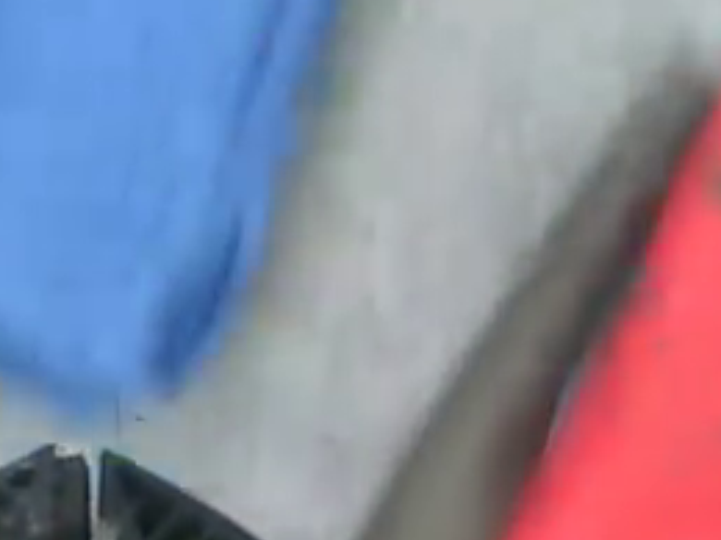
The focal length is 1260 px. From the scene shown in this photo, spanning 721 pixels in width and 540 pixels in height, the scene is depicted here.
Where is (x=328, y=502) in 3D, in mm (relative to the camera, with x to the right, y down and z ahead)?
(-6, 48, 259)

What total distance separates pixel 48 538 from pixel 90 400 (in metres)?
0.12

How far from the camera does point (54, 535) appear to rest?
121mm

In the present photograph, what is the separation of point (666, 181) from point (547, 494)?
0.07 metres

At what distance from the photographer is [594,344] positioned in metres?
0.25

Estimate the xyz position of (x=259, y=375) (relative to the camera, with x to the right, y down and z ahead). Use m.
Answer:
(-0.020, 0.021, 0.251)

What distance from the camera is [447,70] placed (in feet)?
0.81

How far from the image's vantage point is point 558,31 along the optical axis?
0.826 ft

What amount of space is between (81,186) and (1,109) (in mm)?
21

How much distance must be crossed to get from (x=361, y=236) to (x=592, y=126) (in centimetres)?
4.9

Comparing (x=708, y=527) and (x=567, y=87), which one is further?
(x=567, y=87)

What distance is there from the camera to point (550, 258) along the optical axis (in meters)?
0.25

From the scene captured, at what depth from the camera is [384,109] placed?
0.808 feet

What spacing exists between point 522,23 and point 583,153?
0.03m

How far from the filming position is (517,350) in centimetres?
24.9

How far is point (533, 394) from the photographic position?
0.811ft

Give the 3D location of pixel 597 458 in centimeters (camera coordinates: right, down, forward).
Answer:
(4.0, 3.2, 22.1)

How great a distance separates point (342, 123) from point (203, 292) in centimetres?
4.2

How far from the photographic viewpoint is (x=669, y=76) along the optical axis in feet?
0.85
